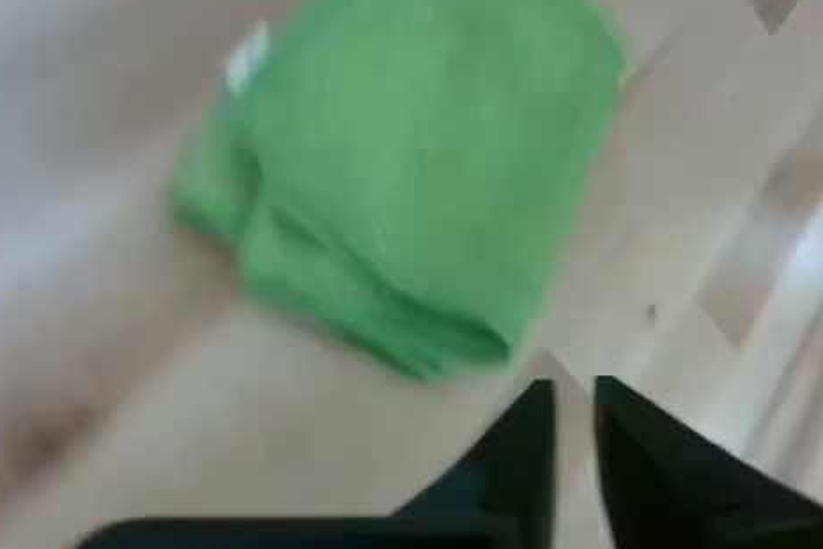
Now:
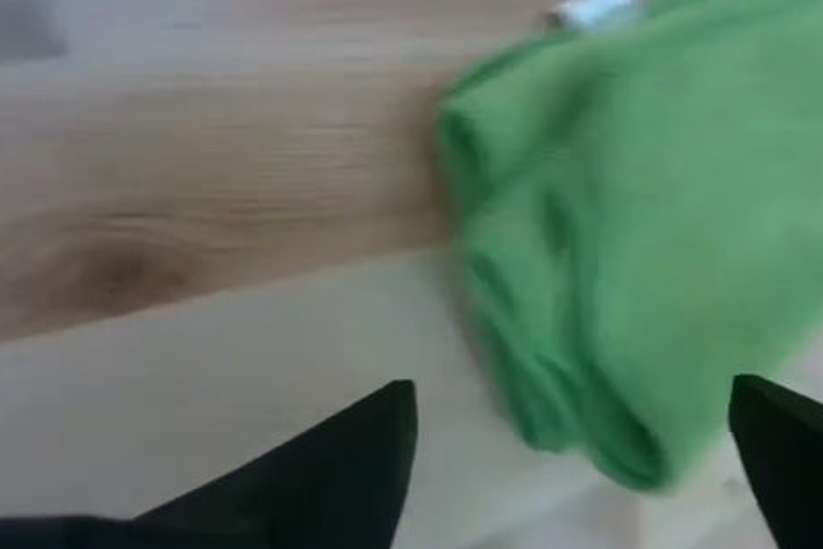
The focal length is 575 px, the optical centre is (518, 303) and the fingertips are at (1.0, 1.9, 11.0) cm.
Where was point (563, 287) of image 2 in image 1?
[342, 259]
